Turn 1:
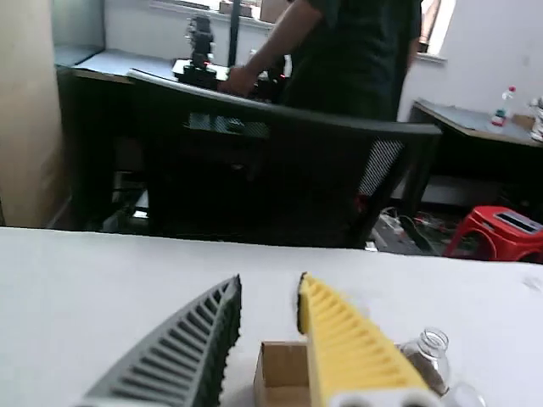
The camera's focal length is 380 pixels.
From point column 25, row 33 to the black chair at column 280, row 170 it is 93.9 centimetres.
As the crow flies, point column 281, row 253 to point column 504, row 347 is 27.2 centimetres.
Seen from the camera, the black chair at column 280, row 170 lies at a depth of 66.3 centimetres.
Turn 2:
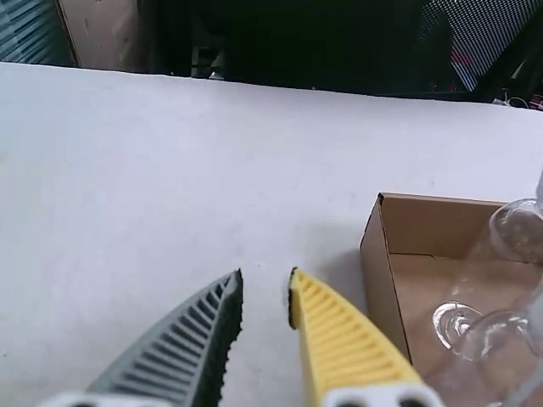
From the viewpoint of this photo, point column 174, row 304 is 23.1 centimetres away.
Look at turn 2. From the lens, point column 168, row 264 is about 25.2 centimetres away.
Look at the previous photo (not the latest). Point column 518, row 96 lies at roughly 210.6 centimetres from the camera.
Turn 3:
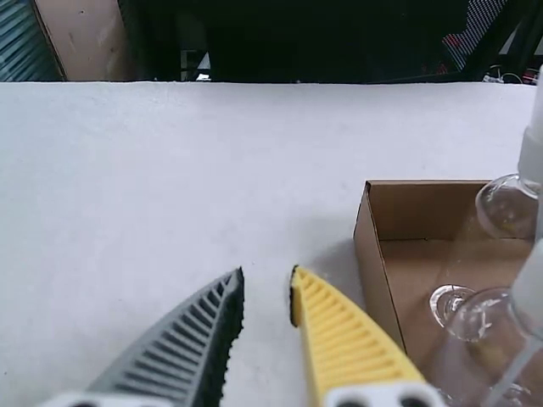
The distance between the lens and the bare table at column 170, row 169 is 32.8 centimetres.
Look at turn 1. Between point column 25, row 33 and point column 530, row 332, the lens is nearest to point column 530, row 332.
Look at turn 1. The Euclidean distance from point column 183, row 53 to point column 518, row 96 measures 180.2 centimetres.
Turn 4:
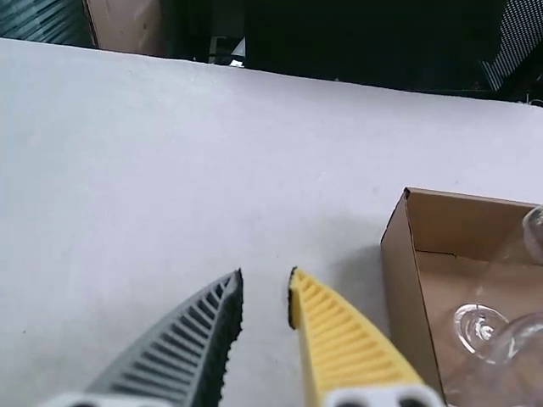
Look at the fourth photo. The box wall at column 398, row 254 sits 22.5 centimetres from the camera.
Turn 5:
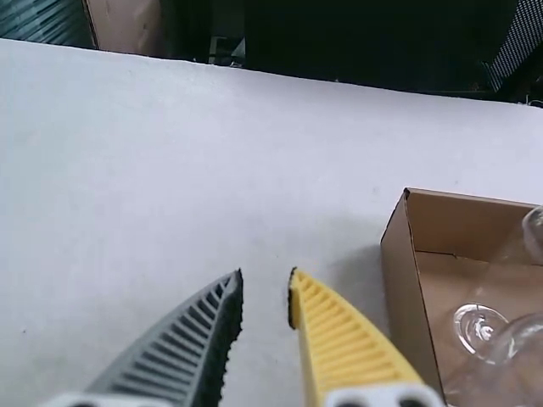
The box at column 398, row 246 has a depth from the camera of 22.7 centimetres.
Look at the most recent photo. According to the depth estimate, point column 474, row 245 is 25.9 centimetres from the camera.
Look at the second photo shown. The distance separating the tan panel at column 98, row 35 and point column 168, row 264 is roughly 141.0 centimetres.
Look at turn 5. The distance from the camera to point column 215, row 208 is 27.9 centimetres.
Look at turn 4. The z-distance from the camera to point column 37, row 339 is 20.0 centimetres.
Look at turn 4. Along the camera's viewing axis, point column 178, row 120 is 35.2 centimetres out.
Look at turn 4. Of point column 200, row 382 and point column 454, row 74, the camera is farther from point column 454, row 74.
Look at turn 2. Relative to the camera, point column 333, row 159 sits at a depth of 34.7 centimetres.
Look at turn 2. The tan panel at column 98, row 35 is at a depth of 137.4 centimetres.
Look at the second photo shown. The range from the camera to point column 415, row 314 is 23.8 centimetres.
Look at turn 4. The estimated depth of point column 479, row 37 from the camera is 53.9 centimetres.
